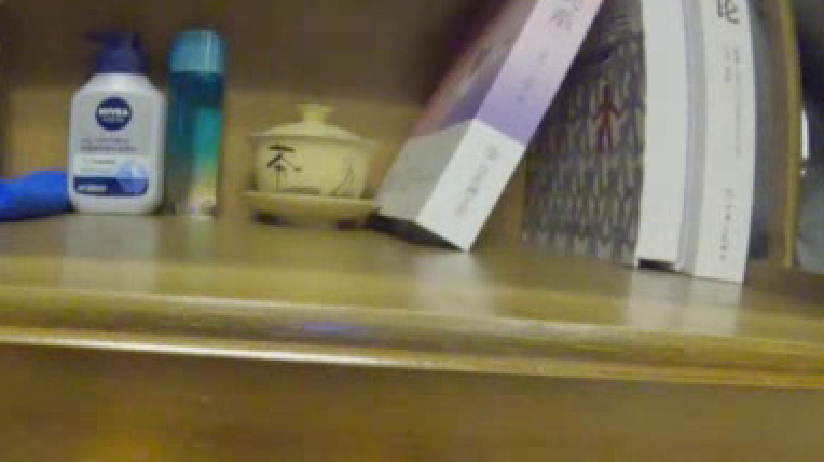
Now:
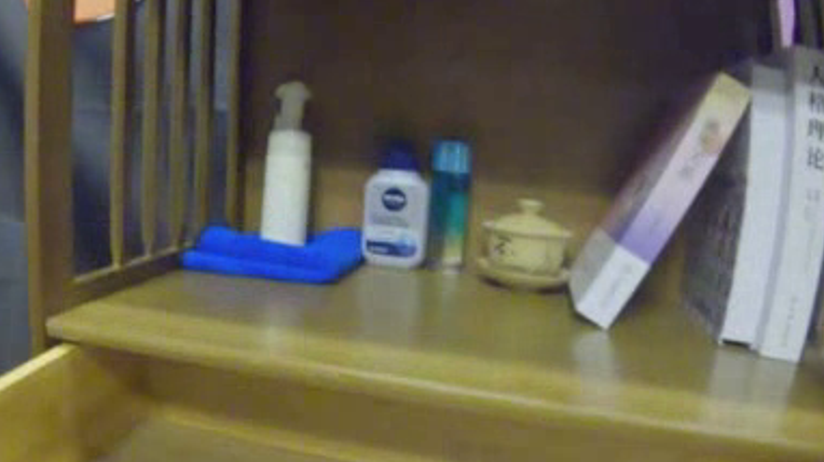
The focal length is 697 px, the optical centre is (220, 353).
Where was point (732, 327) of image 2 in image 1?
[647, 238]
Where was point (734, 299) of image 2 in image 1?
[646, 198]
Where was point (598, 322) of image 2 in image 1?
[452, 239]
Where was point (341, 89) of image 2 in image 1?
out of view
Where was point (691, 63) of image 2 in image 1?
out of view
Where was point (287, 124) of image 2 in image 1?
out of view
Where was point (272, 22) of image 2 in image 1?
out of view
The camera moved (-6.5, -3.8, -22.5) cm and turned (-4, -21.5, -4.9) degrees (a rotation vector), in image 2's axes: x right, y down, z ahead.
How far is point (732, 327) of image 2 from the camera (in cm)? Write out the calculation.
Same point in image 1: (647, 238)
Lens distortion: too large to triangulate
Depth by eye ≈ 42.2 cm
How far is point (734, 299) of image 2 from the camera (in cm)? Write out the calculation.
Same point in image 1: (646, 198)
Lens distortion: too large to triangulate
Depth by eye ≈ 41.5 cm
